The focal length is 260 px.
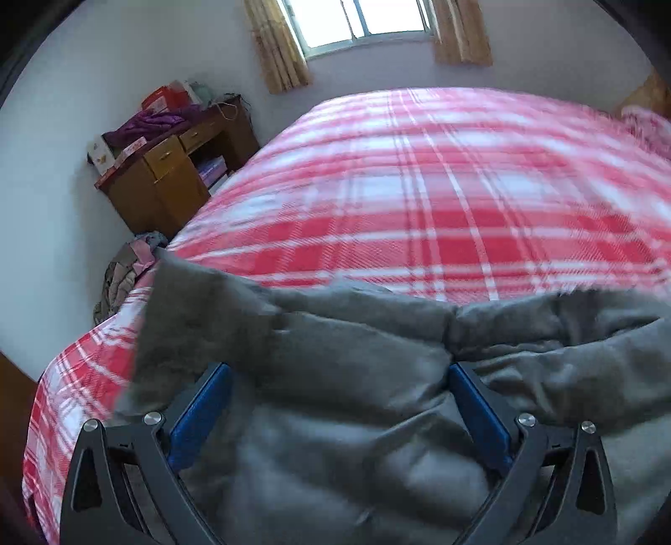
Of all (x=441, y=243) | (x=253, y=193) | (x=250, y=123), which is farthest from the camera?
(x=250, y=123)

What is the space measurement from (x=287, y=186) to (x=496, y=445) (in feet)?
1.128

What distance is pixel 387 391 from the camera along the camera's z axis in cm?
10.4

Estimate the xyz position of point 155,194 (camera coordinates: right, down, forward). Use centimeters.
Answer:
(-93.5, -49.4, 104.2)

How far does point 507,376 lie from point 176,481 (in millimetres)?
131

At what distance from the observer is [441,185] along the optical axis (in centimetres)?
24.2

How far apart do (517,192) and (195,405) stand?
0.309 metres

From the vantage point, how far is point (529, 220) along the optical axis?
18.1 cm

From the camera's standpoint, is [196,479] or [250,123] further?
[250,123]

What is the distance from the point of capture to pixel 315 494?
0.274ft

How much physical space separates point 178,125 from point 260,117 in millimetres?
809

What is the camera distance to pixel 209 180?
4.671 ft

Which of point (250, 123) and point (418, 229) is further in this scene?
point (250, 123)

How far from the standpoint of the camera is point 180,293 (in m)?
0.131

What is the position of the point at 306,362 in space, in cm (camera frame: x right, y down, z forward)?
(-1.4, 3.4, 11.8)

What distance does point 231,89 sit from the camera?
1.471 metres

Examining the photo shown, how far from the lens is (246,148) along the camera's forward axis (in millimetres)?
1687

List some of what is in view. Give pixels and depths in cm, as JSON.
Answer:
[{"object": "wooden desk", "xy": [168, 176], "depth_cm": 106.1}]
